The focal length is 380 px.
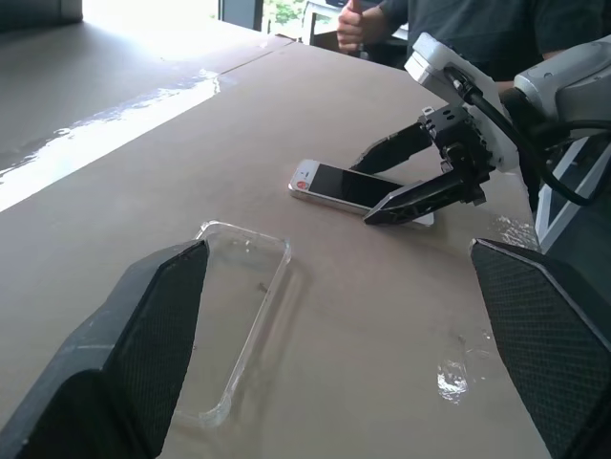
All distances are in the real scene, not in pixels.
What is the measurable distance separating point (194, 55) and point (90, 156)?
0.946 feet

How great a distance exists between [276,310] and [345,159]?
196 millimetres

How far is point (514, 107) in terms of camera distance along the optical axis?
259 millimetres

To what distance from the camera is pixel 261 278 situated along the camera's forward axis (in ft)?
0.741

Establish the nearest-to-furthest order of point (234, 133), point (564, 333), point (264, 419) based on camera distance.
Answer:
point (564, 333) → point (264, 419) → point (234, 133)

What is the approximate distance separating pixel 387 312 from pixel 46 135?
0.296m

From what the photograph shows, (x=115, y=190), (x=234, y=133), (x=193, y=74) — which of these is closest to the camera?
(x=115, y=190)

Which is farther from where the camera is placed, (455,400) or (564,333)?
(455,400)

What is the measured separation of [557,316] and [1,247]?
0.859 feet

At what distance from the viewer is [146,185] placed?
10.77 inches

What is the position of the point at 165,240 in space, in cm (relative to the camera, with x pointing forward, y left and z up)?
(23.5, 8.8, -0.6)

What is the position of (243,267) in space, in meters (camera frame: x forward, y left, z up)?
(0.231, 0.038, -0.023)

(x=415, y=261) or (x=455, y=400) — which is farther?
(x=415, y=261)

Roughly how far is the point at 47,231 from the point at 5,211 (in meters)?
0.035

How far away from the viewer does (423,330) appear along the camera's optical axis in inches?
8.43

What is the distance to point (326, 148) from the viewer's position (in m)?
0.369

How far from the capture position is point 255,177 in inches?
12.14

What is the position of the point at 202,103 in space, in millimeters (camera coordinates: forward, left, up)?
(394, 108, 133)

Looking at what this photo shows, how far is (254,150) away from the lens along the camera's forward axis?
0.340 metres

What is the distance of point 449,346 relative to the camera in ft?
0.681

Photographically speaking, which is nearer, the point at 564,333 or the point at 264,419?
the point at 564,333

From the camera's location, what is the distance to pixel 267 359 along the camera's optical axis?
18.8 cm
